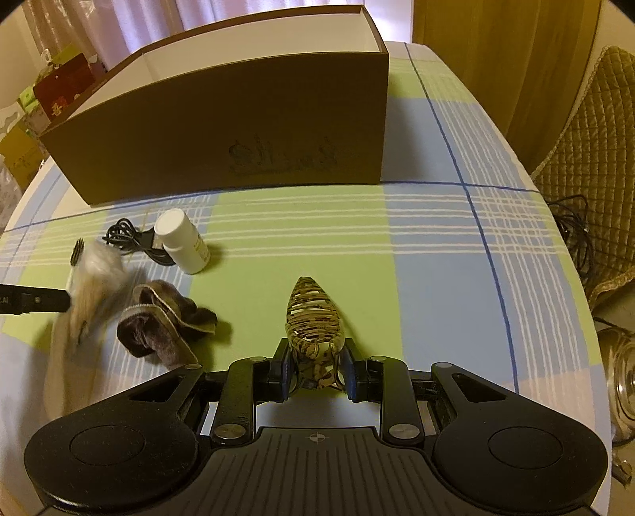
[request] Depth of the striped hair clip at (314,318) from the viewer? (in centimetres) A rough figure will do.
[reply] The depth is 13 cm.
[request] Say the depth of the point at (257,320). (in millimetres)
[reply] Approximately 194 mm.
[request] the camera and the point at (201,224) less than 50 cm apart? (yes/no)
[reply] yes
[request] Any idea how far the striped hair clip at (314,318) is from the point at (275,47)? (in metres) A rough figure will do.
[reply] I get 0.40 m.
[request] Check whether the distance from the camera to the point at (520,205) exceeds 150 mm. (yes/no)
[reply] yes
